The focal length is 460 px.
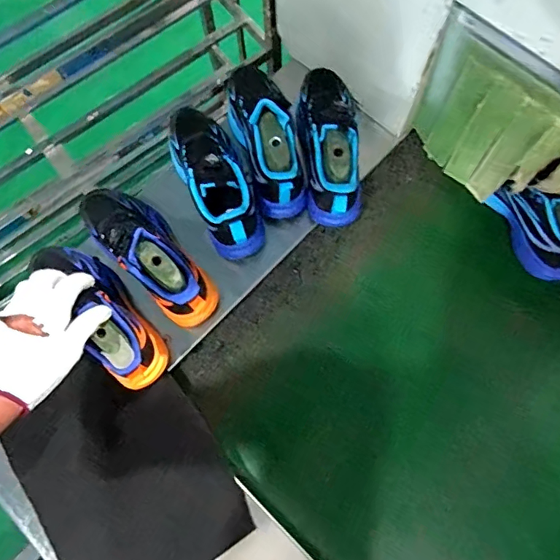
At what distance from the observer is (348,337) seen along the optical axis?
27.24 inches

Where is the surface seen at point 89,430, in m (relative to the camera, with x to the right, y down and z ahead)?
(-0.259, 0.205, 0.630)

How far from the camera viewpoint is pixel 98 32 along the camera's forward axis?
91.0 centimetres

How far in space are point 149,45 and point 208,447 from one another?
84.6 centimetres

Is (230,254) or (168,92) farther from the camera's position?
(168,92)

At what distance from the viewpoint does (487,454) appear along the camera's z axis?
639 mm

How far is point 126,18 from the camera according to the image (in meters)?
0.928

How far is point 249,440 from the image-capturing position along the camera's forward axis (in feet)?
2.105

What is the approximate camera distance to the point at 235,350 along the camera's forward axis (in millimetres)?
682

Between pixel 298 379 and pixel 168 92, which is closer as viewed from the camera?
pixel 298 379

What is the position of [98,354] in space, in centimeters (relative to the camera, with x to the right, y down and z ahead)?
(-21.3, 8.8, 54.4)

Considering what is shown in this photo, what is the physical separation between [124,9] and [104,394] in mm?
743

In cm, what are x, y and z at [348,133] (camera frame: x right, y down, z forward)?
(9.0, -19.1, 60.4)

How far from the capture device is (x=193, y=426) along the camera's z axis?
63.8 cm

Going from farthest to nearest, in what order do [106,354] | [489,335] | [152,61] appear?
[152,61] → [489,335] → [106,354]

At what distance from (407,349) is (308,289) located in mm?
169

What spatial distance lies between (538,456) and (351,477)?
0.265m

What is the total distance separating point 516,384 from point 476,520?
19.3cm

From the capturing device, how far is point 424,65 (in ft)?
1.948

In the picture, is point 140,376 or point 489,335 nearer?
point 140,376

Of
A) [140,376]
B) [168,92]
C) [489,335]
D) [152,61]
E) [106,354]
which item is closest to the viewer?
[106,354]

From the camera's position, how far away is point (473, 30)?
52.0 centimetres

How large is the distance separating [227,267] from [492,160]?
416 mm
